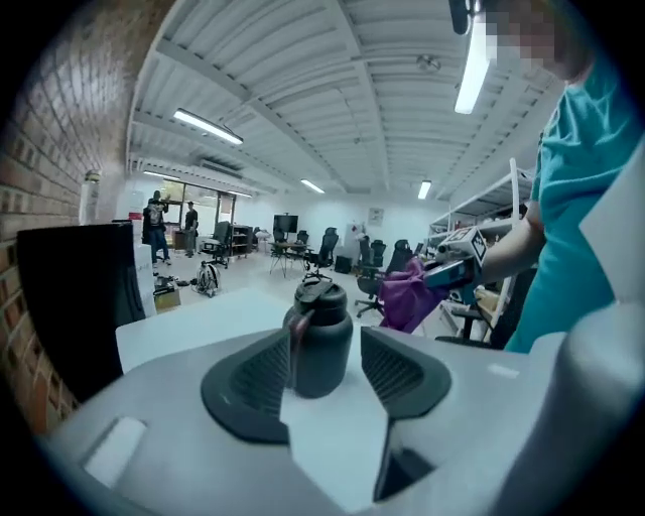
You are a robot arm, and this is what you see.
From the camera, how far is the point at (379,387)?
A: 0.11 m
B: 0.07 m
B
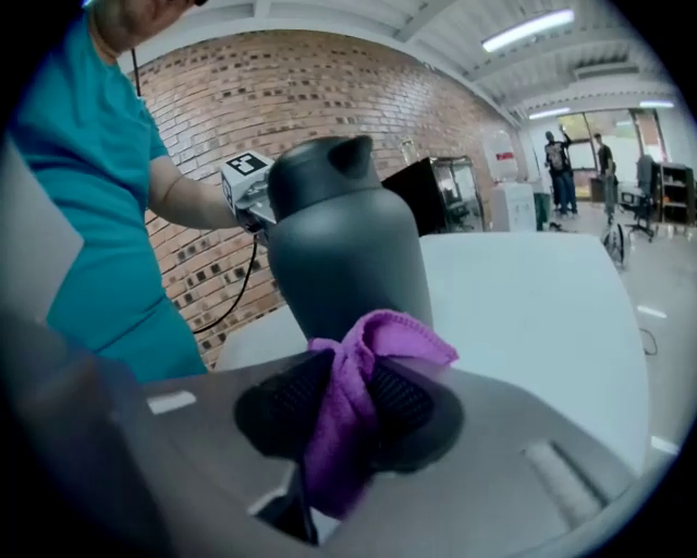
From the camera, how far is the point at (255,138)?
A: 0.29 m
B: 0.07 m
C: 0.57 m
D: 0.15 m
C
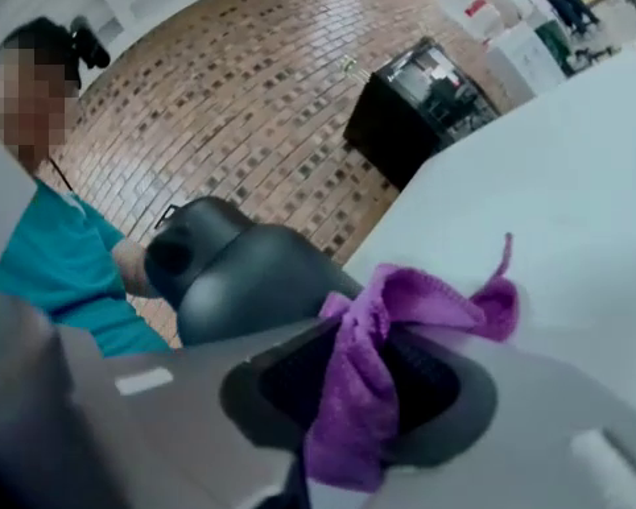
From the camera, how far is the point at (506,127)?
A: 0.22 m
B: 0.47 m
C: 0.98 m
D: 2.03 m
A
